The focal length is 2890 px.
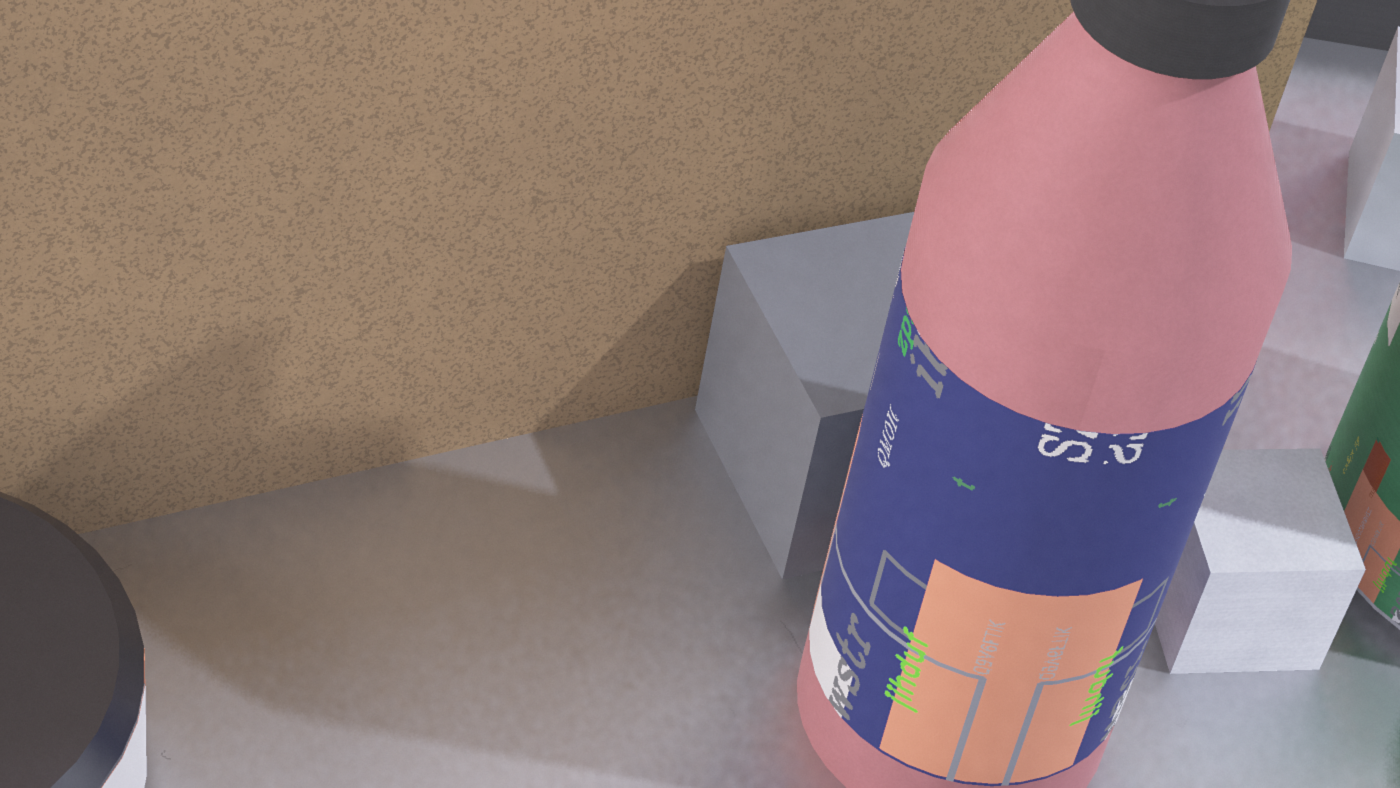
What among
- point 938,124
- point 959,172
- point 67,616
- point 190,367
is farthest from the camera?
point 938,124

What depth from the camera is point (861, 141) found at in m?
0.536

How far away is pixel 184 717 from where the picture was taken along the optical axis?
50.2 cm

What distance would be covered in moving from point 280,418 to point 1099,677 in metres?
0.156

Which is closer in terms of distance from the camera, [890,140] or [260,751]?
[260,751]

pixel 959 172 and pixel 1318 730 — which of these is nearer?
pixel 959 172

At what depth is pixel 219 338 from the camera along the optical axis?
505 mm

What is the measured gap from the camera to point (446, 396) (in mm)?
541

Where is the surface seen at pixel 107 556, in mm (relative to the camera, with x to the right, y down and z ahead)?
(-108, 29, 524)

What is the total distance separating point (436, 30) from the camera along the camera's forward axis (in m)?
0.473

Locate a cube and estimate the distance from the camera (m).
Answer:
(1261, 568), 0.519 m

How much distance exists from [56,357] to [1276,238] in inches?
8.11

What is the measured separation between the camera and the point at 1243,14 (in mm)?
392

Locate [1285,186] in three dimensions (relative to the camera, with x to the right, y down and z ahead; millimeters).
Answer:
(129, -46, 639)

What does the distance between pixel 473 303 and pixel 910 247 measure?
0.110 meters

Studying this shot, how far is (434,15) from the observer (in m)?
0.470

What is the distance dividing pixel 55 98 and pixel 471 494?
0.129 m

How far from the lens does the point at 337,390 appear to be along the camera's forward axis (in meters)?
0.527
